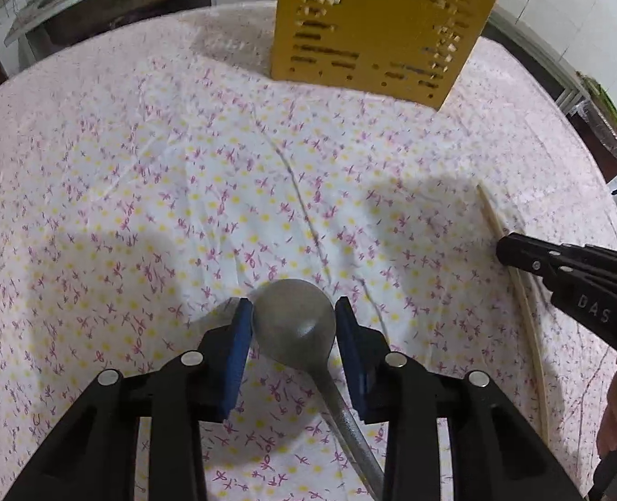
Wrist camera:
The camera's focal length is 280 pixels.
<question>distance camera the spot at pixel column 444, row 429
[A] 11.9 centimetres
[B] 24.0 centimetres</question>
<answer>[A]</answer>
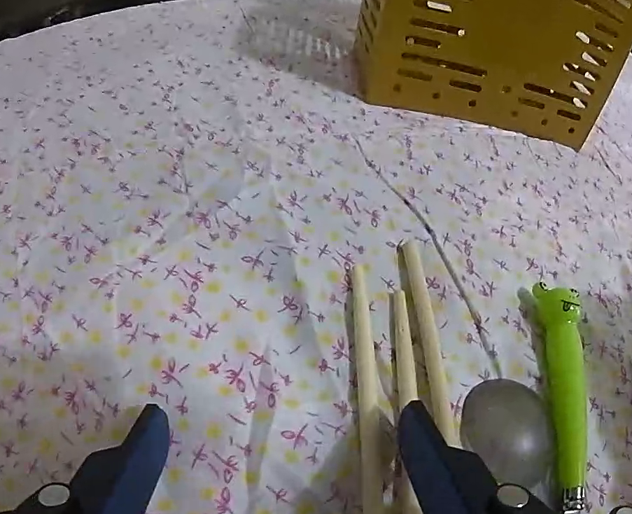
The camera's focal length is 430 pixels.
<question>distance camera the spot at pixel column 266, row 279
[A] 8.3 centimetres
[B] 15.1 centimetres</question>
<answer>[B]</answer>
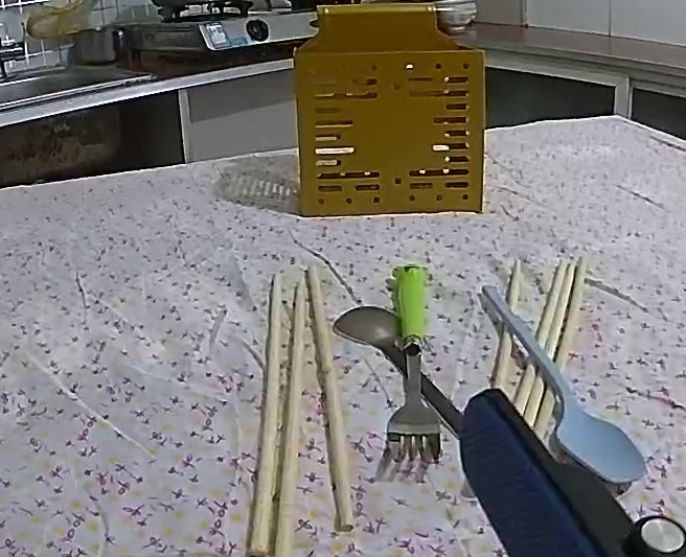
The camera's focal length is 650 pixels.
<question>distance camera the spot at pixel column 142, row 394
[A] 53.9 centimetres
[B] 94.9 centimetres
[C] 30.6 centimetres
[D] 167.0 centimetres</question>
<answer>[C]</answer>
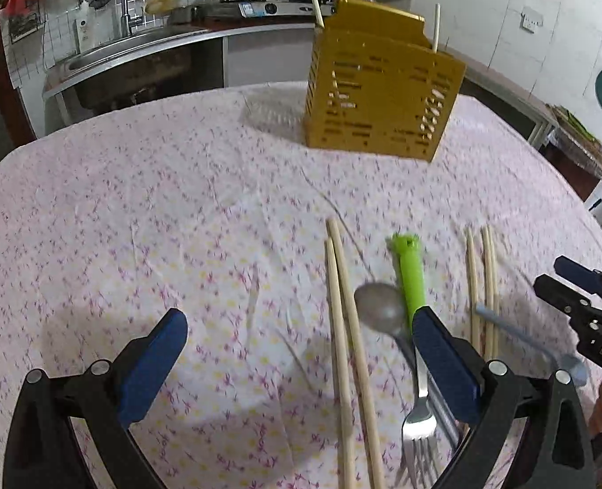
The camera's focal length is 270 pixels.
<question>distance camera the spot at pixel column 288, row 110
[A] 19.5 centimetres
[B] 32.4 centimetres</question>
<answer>[B]</answer>
